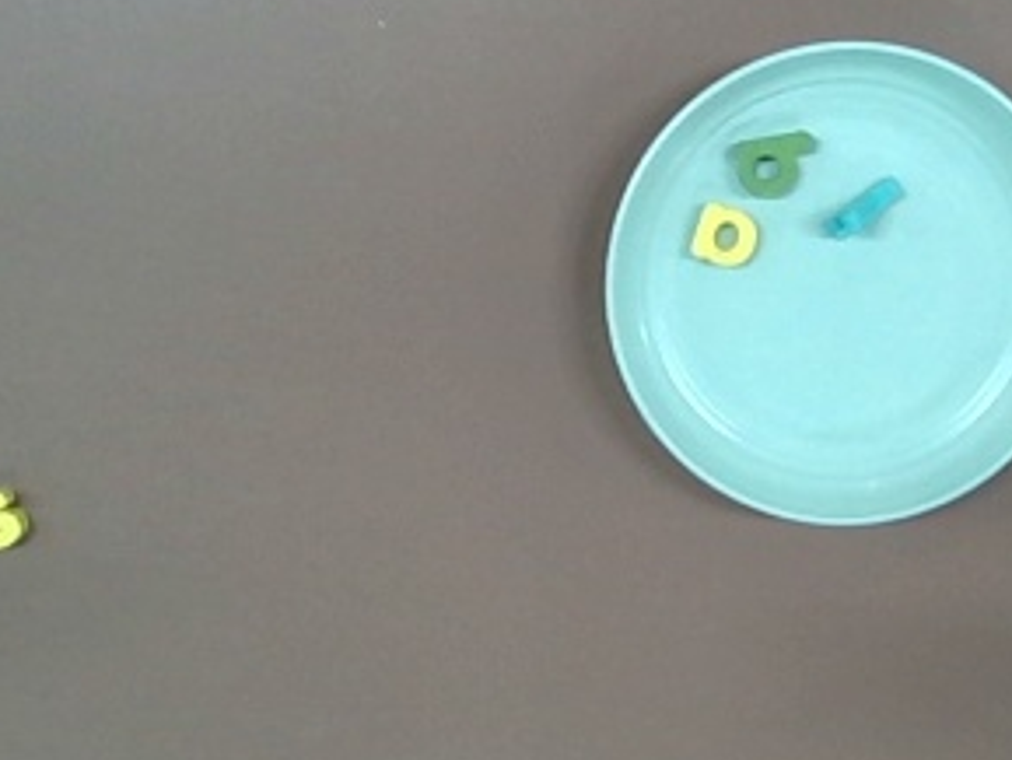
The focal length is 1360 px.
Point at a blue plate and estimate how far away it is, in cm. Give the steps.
Location: (842, 380)
Endpoints: (849, 43), (849, 523)
Size in the image = 523 - 43 = 480 px
Actual size ≈ 19.8 cm
Distance = focal length · actual size / size in the image = 1360 · 19.8 / 480 = 56.1 cm
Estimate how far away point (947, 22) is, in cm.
56.1
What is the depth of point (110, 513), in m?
0.588
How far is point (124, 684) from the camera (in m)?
0.601
